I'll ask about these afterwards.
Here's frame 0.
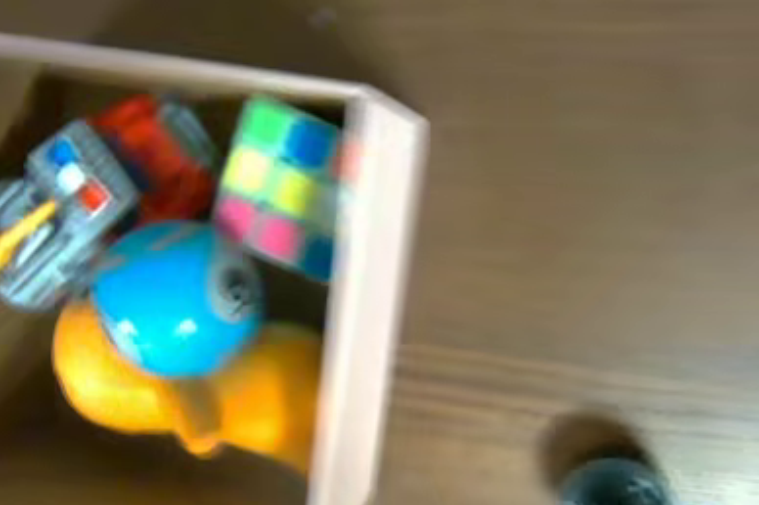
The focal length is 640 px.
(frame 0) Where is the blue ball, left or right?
Left.
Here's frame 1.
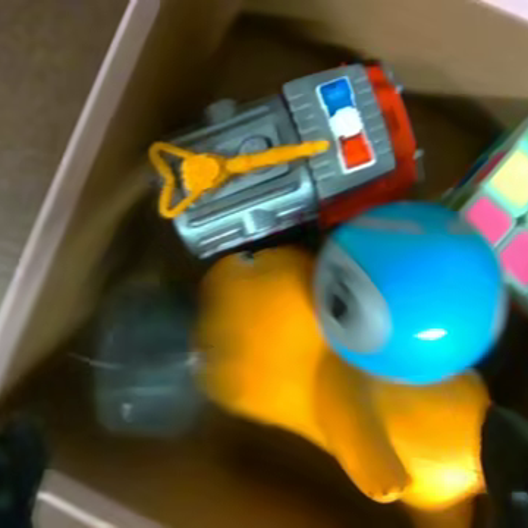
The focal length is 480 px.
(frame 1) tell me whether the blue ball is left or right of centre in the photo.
Right.
